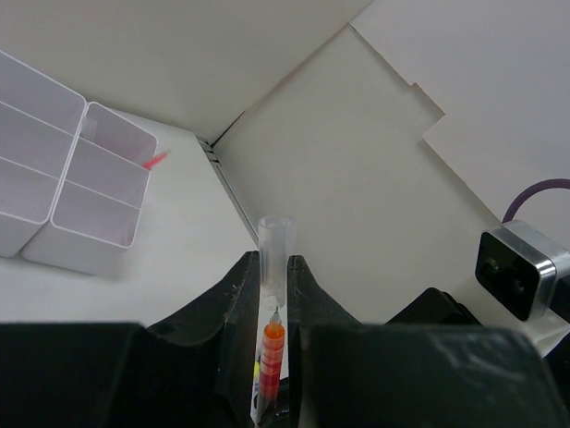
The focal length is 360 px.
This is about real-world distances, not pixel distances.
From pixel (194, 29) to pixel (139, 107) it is 20 cm.
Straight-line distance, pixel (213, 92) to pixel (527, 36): 61 cm.
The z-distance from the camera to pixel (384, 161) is 77 cm.
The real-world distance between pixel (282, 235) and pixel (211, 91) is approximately 72 cm.
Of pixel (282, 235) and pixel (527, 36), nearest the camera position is pixel (282, 235).
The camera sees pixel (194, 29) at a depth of 62 cm.
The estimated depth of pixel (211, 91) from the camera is 78 cm.
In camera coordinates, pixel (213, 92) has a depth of 79 cm.
